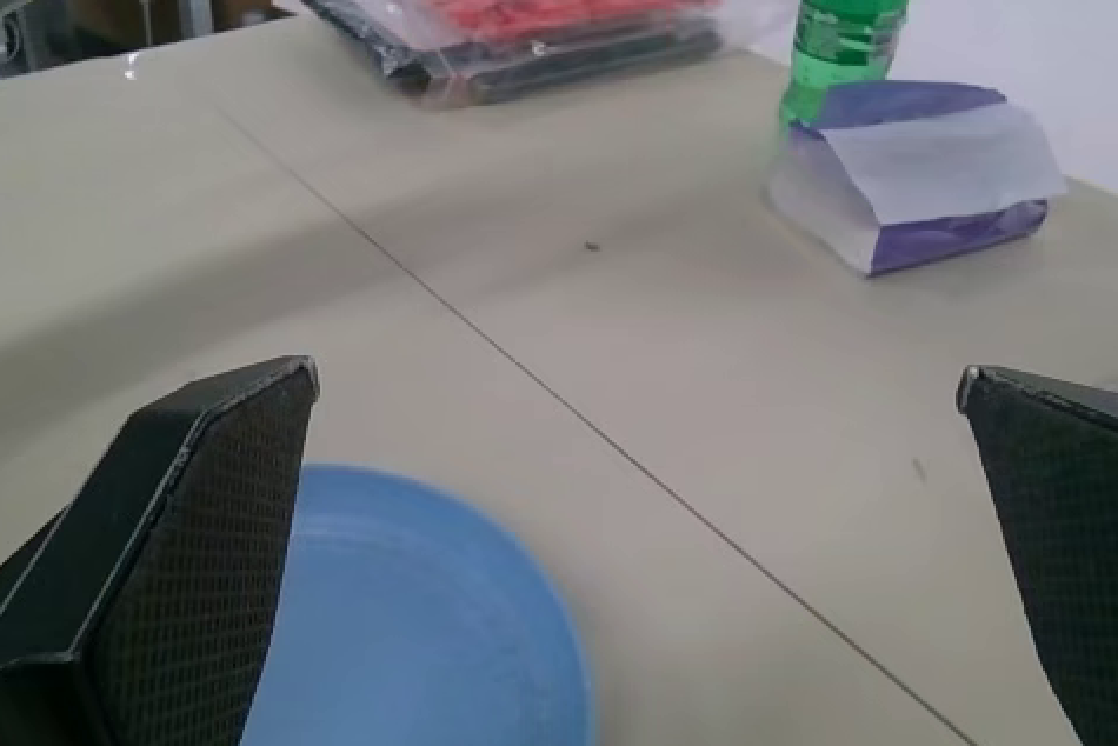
The small white-and-purple packet: how wide?
A) 26.4 inches
B) 12.7 inches
C) 6.1 inches
D) 2.9 inches
C) 6.1 inches

